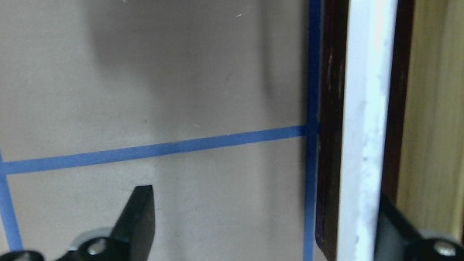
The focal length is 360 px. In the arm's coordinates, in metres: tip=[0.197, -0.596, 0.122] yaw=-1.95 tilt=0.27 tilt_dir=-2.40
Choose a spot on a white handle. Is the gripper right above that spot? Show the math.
White handle: at (366, 89)
Going straight down, the gripper lands at: (201, 82)
Error right in the picture ≈ 0.036 m
Error up in the picture ≈ 0.041 m
Picture right, in the arm's axes = (cos(yaw), sin(yaw)) = (cos(-1.95), sin(-1.95)) = (-0.370, -0.929)
Picture up, in the arm's axes = (-sin(yaw), cos(yaw)) = (0.929, -0.370)
Move = error right × picture right + error up × picture up = 0.036 × (-0.370, -0.929) + 0.041 × (0.929, -0.370) = (0.025, -0.049) m
Goal = tip + move = (0.197, -0.596) + (0.025, -0.049) = (0.222, -0.645) m
Length of the move = √(0.025² + (-0.049)²) = 0.055 m
Lined up (within 0.02 m)? 0.055 ≥ 0.02, so no
